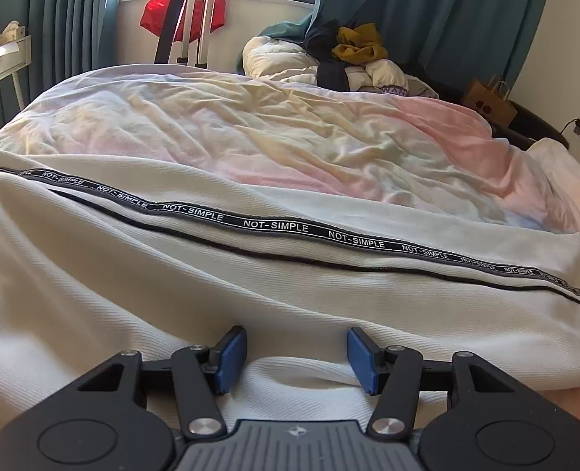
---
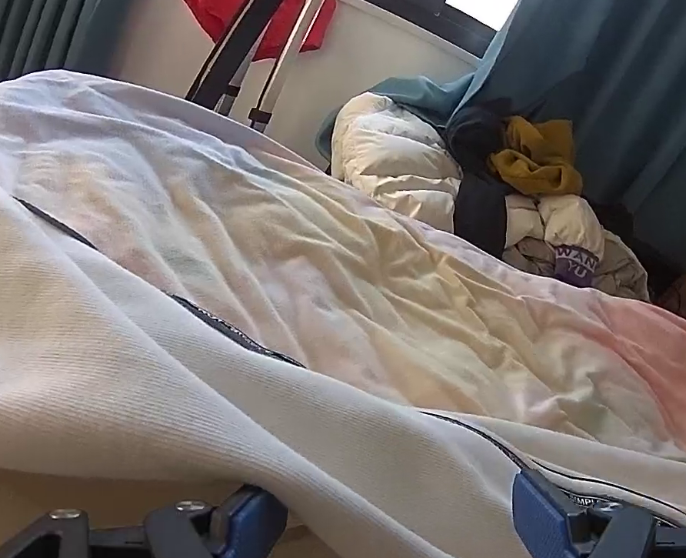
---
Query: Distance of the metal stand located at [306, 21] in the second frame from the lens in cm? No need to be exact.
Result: 122cm from the camera.
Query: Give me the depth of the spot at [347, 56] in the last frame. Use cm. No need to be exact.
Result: 154cm from the camera.
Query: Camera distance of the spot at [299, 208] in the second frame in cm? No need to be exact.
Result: 50cm, roughly.
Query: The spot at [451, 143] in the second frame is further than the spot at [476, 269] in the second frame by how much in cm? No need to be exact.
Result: Roughly 71cm farther from the camera.
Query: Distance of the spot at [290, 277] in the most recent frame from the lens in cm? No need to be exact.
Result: Depth: 42cm.
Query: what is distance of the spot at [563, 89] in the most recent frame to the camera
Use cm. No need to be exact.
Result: It's 150cm away.
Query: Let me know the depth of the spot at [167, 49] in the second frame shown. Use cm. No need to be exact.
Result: I'd estimate 149cm.
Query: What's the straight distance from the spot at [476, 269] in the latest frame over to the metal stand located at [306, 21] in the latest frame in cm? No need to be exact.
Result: Somewhere around 90cm.
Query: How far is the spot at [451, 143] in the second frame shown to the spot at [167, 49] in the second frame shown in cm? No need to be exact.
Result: Approximately 85cm.
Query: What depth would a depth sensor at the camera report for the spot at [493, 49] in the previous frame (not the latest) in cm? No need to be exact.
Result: Looks like 140cm.
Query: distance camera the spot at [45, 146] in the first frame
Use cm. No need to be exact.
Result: About 27cm from the camera.
